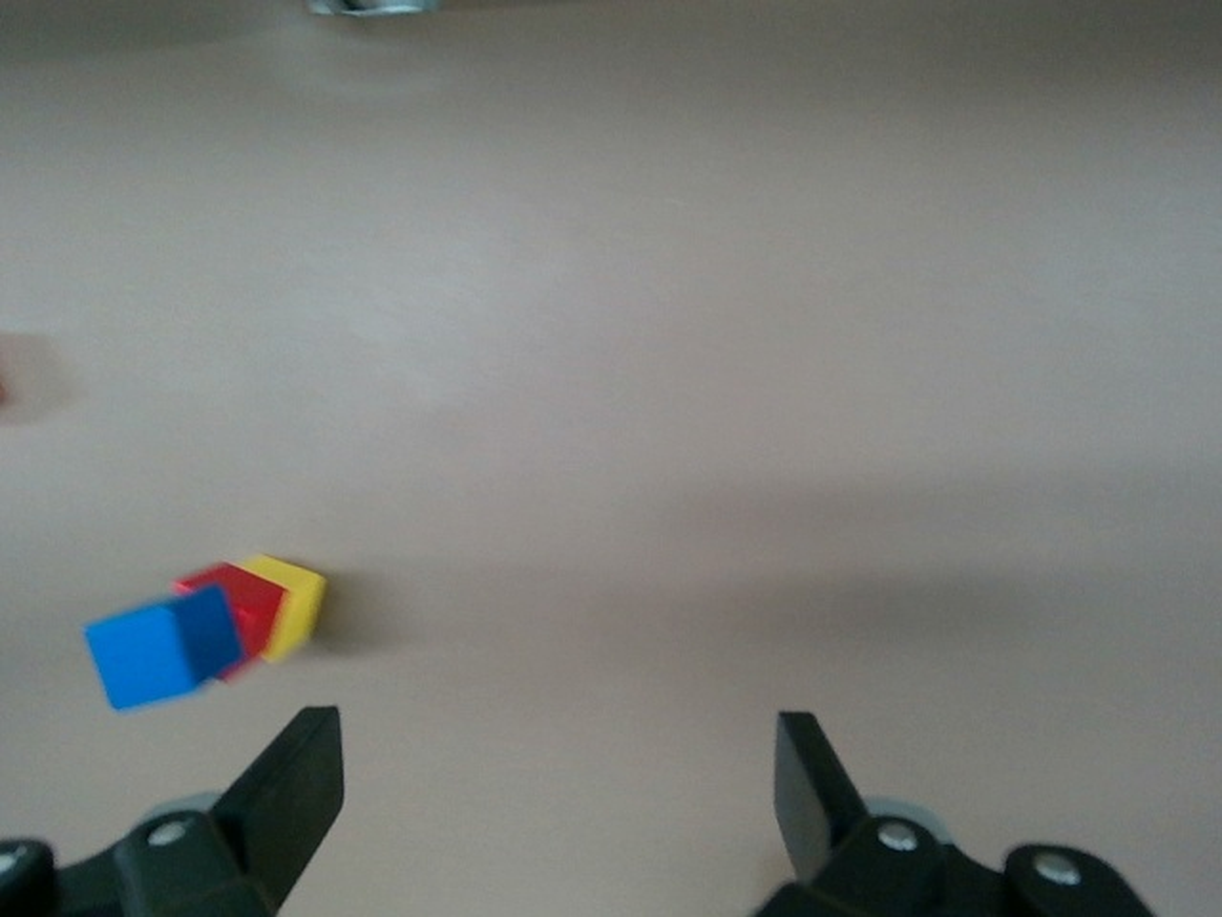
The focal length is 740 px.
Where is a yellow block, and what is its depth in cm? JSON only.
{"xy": [302, 587], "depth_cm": 50.1}
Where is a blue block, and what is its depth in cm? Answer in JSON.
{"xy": [159, 650], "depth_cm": 37.8}
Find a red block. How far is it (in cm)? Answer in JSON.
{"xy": [252, 597], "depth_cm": 46.2}
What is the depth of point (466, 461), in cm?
51.3
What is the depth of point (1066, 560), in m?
0.49
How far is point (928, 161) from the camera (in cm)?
47.1
